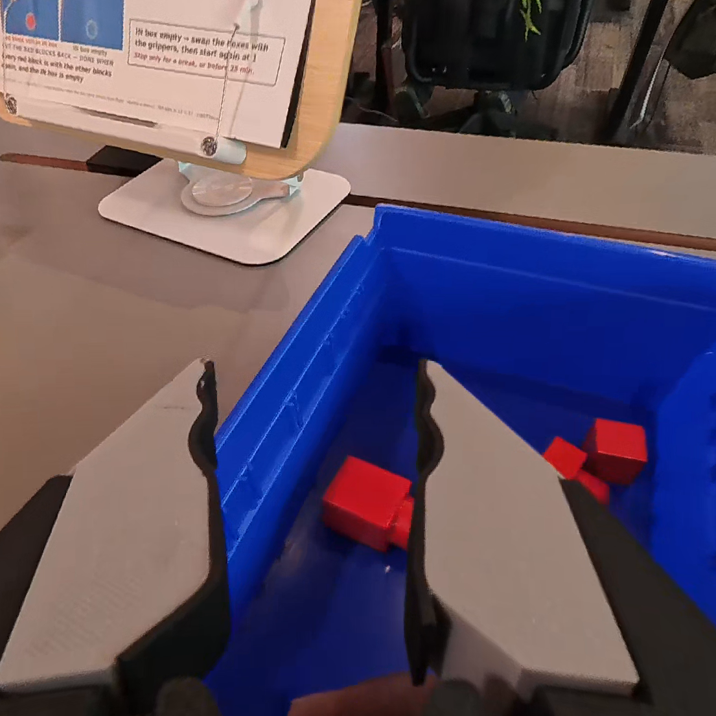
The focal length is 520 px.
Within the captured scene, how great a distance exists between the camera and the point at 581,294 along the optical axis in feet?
1.051

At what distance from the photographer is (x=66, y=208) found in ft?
1.779

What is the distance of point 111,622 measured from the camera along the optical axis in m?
0.061

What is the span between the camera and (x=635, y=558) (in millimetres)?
78

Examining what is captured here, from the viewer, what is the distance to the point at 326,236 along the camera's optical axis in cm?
49.9

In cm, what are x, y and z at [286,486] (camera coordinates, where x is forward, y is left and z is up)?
(26.8, 3.9, -7.0)

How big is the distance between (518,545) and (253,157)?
35.1cm

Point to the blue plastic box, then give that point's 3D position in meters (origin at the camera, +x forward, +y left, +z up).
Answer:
(571, 289), at (0.321, -0.122, 0.036)

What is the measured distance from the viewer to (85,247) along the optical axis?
492 millimetres

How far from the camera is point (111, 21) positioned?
38.6cm

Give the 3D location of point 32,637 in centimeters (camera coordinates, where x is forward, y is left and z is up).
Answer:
(5.9, 4.1, -3.5)

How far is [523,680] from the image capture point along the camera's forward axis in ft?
0.196
